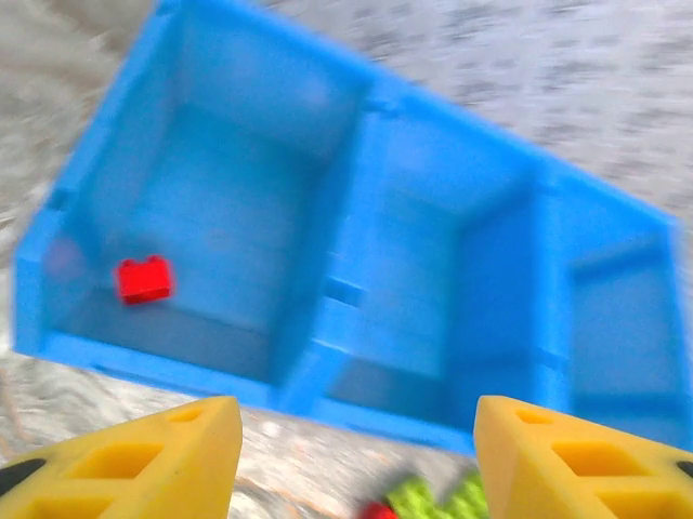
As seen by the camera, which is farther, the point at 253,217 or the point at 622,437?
the point at 253,217

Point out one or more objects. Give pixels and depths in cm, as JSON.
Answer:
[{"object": "red brick", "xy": [144, 279], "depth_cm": 27.1}]

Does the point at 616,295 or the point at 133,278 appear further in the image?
the point at 616,295

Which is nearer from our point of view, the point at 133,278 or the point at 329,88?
the point at 133,278

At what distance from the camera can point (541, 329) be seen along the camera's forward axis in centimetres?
28.7

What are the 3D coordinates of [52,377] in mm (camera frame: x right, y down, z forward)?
(-189, 74, 265)

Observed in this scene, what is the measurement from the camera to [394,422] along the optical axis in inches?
11.20

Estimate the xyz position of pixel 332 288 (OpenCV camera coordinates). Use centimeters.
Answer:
(-1.0, 1.5, 23.5)

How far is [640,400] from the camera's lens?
35.9 cm

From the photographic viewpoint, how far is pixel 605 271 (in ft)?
1.42

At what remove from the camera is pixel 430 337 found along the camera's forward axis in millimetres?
377

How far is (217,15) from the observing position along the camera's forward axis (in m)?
0.28

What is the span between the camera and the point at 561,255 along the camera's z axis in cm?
31.6

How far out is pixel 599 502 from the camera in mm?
53

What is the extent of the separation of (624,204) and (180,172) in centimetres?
37.8

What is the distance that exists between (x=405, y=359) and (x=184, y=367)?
0.18 meters

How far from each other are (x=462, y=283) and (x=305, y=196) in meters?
0.16

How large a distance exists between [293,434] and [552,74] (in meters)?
0.41
